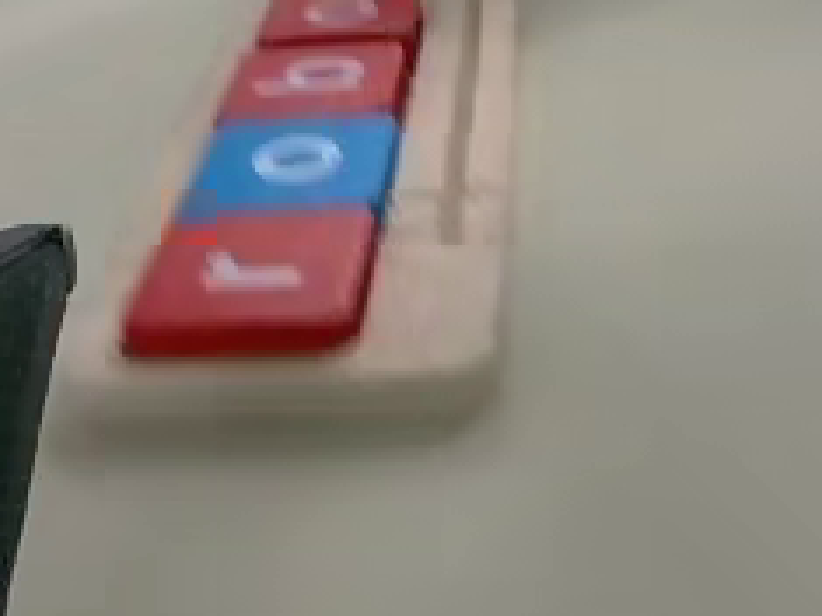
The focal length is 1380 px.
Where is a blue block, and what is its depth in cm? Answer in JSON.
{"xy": [306, 162], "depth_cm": 21.5}
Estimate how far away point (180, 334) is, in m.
0.180
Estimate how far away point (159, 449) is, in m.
0.175
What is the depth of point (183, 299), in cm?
18.4
